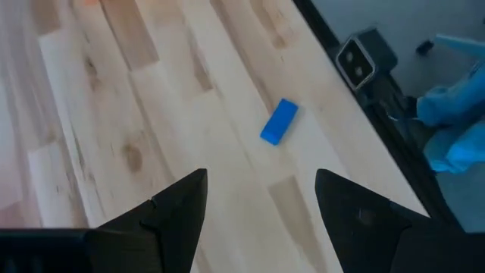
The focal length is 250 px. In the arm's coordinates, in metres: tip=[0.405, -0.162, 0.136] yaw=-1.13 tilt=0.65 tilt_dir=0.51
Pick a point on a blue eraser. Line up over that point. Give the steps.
Blue eraser: at (282, 117)
Going straight down, the gripper lands at: (262, 199)
Offset right in the picture: about 0.023 m
Offset up in the picture: about 0.086 m
Picture right, in the arm's axes = (cos(yaw), sin(yaw)) = (cos(-1.13), sin(-1.13)) = (0.427, -0.904)
Picture up, in the arm's axes = (-sin(yaw), cos(yaw)) = (0.904, 0.427)
Move = offset right * picture right + offset up * picture up = 0.023 * (0.427, -0.904) + 0.086 * (0.904, 0.427) = (0.088, 0.016) m
Goal = tip + move = (0.405, -0.162) + (0.088, 0.016) = (0.493, -0.146) m
Length of the move = sqrt(0.088^2 + 0.016^2) = 0.089 m
Lined up to begin with (within 0.02 m)? 0.089 >= 0.02, so no
